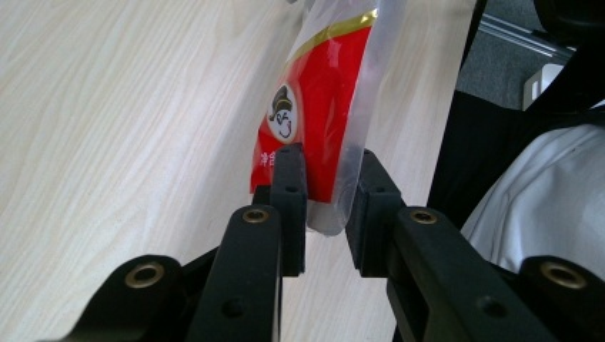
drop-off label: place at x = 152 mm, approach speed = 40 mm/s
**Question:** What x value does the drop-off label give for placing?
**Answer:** The label gives x = 152 mm.

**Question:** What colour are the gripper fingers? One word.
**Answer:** Black

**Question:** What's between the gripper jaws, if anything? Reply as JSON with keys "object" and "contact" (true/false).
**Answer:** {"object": "plastic packet", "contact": true}

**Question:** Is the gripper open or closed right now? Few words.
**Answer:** mostly closed, around an item

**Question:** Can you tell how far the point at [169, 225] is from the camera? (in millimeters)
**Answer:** ~268 millimetres

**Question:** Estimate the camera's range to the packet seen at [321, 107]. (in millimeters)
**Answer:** ~104 millimetres

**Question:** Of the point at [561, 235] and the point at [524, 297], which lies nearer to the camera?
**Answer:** The point at [524, 297]

